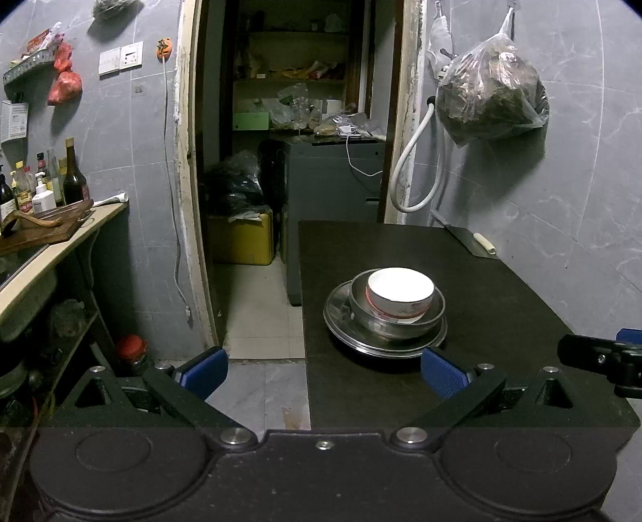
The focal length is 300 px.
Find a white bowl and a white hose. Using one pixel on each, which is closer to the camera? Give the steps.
White bowl: pixel (400, 292), depth ≈ 36.1 cm
White hose: pixel (426, 200), depth ≈ 92.6 cm
Compare the depths: 36.1 < 92.6
Closer: white bowl
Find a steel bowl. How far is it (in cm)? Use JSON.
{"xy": [386, 327], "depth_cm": 34.5}
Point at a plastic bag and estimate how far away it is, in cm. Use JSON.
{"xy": [491, 94], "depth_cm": 44.5}
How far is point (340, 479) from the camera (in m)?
0.05
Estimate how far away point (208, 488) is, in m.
0.04
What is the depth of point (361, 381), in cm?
33.0
